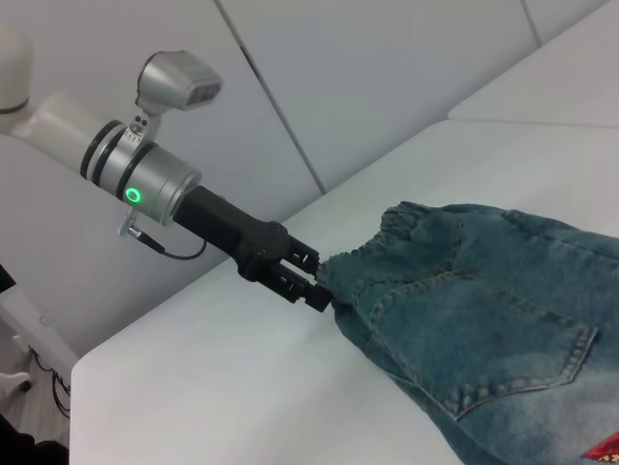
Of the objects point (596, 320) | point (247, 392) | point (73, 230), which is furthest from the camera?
point (73, 230)

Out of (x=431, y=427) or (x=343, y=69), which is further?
(x=343, y=69)

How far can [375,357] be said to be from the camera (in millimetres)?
470

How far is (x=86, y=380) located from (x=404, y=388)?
456 millimetres

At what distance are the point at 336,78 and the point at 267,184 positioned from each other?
0.166 metres

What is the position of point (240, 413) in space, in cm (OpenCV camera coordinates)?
(-5.6, 14.6, 51.5)

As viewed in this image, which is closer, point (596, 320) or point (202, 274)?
point (596, 320)

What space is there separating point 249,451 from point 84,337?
0.450 meters

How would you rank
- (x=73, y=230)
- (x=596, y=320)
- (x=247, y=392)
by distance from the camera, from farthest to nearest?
1. (x=73, y=230)
2. (x=247, y=392)
3. (x=596, y=320)

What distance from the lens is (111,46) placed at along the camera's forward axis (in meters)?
0.725

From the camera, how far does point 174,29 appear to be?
2.437 feet

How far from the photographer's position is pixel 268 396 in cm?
51.4

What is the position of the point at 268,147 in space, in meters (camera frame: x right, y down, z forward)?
(-0.054, -0.111, 0.829)

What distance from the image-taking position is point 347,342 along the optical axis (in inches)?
20.62

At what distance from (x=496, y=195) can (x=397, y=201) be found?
13.7cm

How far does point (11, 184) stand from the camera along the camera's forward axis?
0.742 metres

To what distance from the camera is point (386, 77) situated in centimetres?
85.5

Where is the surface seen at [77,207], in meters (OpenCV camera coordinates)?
(-0.283, -0.030, 0.780)

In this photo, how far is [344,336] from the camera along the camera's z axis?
53.3 cm

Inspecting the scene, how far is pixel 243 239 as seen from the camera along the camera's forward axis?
47.7 cm

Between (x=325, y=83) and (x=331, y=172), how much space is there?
0.399 ft

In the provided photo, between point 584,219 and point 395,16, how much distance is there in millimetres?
434

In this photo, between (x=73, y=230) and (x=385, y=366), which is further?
(x=73, y=230)
